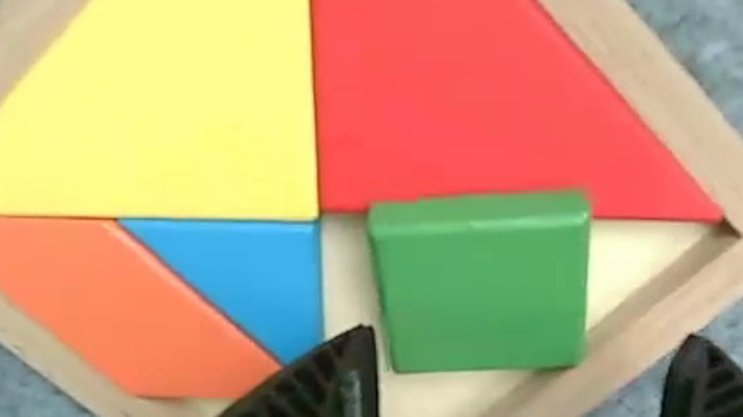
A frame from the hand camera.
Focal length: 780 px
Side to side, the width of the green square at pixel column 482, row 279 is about 4 centimeters.
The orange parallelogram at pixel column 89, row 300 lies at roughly 14 centimeters from the camera.
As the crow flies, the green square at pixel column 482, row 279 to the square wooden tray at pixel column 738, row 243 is 4 centimeters.
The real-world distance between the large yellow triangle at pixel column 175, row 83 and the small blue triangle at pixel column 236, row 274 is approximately 3 centimeters.
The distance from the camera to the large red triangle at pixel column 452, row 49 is 12 centimeters.
